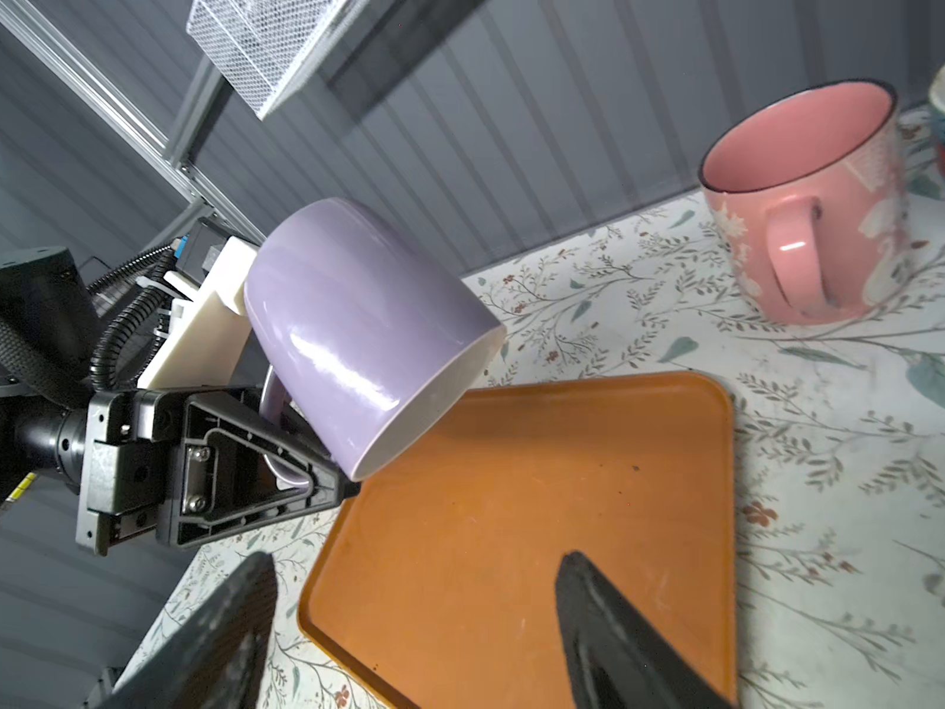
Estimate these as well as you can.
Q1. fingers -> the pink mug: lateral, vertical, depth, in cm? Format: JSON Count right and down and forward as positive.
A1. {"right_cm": 24.6, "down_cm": -2.5, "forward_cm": 16.4}

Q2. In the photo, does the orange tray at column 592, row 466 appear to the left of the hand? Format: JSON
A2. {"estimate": false}

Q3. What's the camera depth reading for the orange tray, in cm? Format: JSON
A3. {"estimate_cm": 31.2}

